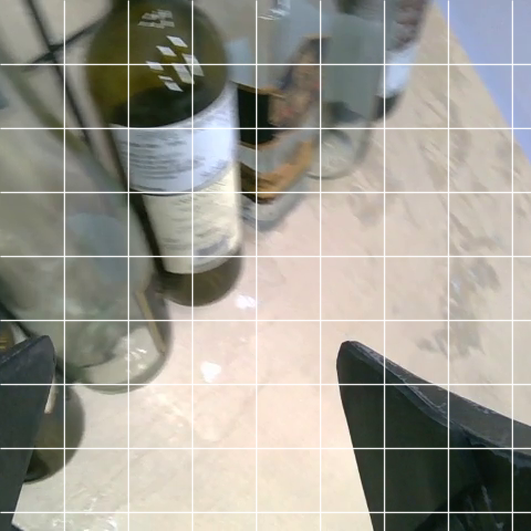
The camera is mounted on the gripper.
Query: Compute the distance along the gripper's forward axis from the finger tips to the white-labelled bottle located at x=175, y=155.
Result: 118 millimetres more.
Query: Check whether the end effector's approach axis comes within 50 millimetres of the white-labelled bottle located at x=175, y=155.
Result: yes
